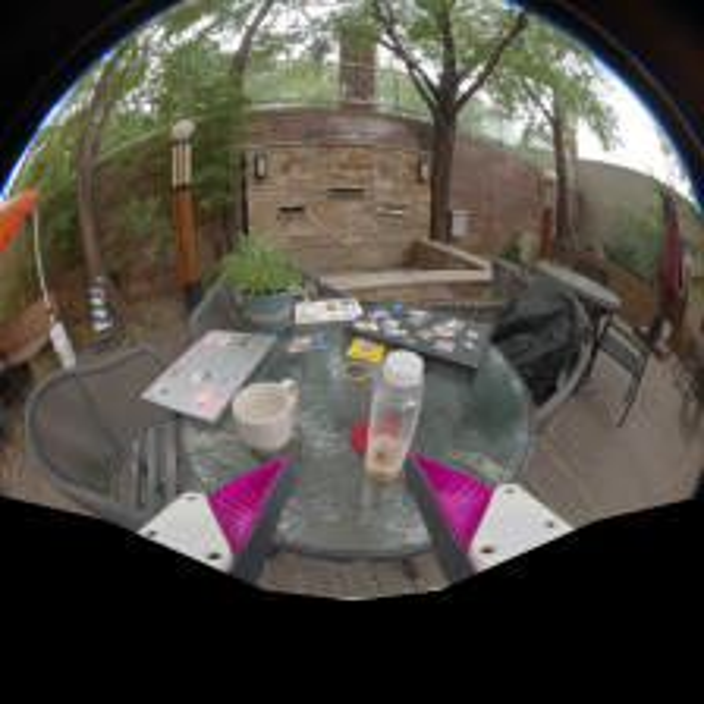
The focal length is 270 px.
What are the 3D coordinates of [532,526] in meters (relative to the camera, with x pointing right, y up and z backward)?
(0.060, -0.059, -0.061)

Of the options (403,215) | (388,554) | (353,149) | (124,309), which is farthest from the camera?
(403,215)

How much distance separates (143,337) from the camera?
2170mm

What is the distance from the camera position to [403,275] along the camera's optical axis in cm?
215.6

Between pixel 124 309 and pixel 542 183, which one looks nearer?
pixel 124 309

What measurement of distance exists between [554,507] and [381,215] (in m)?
3.414

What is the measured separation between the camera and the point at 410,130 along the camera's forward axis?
267.2 cm

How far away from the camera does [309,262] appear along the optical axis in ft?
10.429

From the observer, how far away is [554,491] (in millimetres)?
933

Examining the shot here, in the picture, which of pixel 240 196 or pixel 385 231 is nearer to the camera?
pixel 240 196

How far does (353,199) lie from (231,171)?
1507 millimetres

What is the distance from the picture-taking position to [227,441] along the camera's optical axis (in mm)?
405

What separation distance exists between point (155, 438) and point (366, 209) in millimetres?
3195

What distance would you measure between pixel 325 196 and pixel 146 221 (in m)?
2.012

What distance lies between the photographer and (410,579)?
79.9 cm

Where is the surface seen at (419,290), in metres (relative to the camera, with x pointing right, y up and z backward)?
(0.516, 0.469, -2.080)

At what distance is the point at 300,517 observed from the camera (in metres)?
0.305

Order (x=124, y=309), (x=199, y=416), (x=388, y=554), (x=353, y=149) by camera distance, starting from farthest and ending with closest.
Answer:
1. (x=353, y=149)
2. (x=124, y=309)
3. (x=199, y=416)
4. (x=388, y=554)

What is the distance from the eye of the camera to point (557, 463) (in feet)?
3.539

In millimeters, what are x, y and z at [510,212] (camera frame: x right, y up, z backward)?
(2687, 2369, -3679)

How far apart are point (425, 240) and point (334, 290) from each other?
2712 mm

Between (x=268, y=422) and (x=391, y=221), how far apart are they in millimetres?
3416

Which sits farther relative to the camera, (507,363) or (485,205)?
(485,205)
